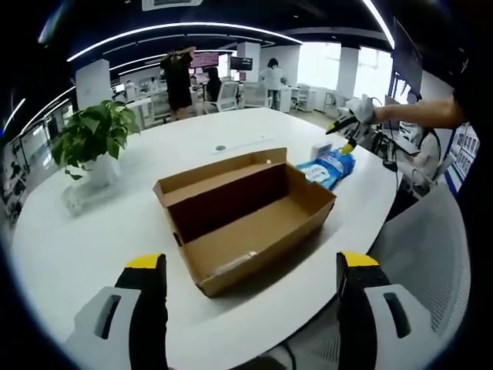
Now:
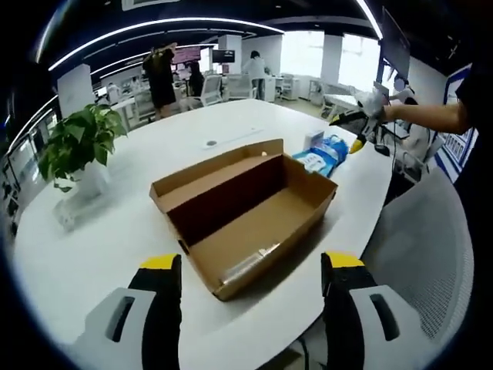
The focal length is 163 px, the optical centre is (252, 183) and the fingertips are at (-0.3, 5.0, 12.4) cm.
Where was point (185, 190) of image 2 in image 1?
[188, 189]
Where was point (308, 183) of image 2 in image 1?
[308, 192]
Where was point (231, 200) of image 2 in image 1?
[230, 203]
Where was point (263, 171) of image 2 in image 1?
[264, 178]
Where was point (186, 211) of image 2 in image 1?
[187, 208]
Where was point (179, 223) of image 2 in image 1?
[178, 218]
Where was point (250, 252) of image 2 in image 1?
[241, 253]
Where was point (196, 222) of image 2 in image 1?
[194, 219]
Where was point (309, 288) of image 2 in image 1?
[301, 292]
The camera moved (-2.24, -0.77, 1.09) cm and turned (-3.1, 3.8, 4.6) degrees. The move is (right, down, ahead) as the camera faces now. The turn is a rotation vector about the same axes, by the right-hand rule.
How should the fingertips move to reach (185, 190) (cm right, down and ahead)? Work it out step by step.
In image 1: (188, 189)
Lens distortion: small
Without the rotation = (188, 189) rotated by (3.1, -3.8, -4.6) degrees = (176, 186)
Shift in x = 176 - 185 = -9 px, too small to triangulate
Depth ~ 33.1 cm
Right of the camera ~ -14.6 cm
Down from the camera ~ 1.6 cm
From the fingertips = (right, down, depth) - fingertips = (-14.6, 1.6, 33.1) - (-0.3, 5.0, 12.4) = (-14.3, -3.4, 20.7) cm
Is that point where the fingertips would close? no
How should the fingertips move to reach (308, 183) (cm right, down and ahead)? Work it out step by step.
In image 1: (308, 192)
Lens distortion: small
Without the rotation = (308, 192) rotated by (3.1, -3.8, -4.6) degrees = (296, 179)
Shift in x = 296 - 308 = -12 px
Pixels from centre = 296 - 252 = 44 px
Depth = (focal length * move right - pixels from centre * move ahead) / shift = (163 * (-2.24) - 44 * 1.09) / (-12) = (-365.12 - 47.96) / (-12) = -413.08 / (-12) = 34.4 cm
Right of the camera ~ 12.2 cm
Down from the camera ~ -0.1 cm
From the fingertips = (right, down, depth) - fingertips = (12.2, -0.1, 34.4) - (-0.3, 5.0, 12.4) = (12.5, -5.1, 22.0) cm
Is that point where the fingertips would close? no
